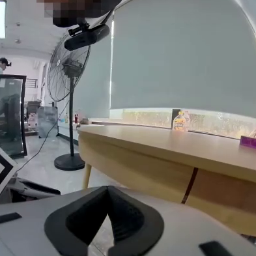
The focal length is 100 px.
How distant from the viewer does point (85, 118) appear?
1682 millimetres

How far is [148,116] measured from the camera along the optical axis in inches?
44.93

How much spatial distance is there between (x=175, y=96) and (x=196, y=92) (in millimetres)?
189

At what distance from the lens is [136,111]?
120.0 cm

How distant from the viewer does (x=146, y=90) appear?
1.03 m

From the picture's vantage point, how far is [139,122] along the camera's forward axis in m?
1.21

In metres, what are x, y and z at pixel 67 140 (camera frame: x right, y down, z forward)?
(-1.282, 0.264, 1.821)

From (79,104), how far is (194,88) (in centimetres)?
187.9

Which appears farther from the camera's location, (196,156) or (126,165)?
(126,165)

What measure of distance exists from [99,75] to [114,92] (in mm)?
475

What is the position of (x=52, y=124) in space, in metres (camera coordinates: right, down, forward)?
(-1.915, -0.139, 2.060)

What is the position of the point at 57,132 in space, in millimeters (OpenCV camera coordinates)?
(-1862, 91, 2170)

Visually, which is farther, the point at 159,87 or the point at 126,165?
the point at 159,87

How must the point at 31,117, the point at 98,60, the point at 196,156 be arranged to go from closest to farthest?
1. the point at 196,156
2. the point at 98,60
3. the point at 31,117

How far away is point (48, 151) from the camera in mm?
1101

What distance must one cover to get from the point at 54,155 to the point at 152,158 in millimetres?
1358

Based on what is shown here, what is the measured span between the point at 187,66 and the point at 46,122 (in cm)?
282.9

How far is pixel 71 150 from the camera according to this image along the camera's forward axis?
925mm

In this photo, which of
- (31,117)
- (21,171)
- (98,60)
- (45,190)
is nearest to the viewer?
(45,190)

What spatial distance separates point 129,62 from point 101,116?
0.84 meters

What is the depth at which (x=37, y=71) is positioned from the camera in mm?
4825

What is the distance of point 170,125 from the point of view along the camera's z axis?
101.4cm
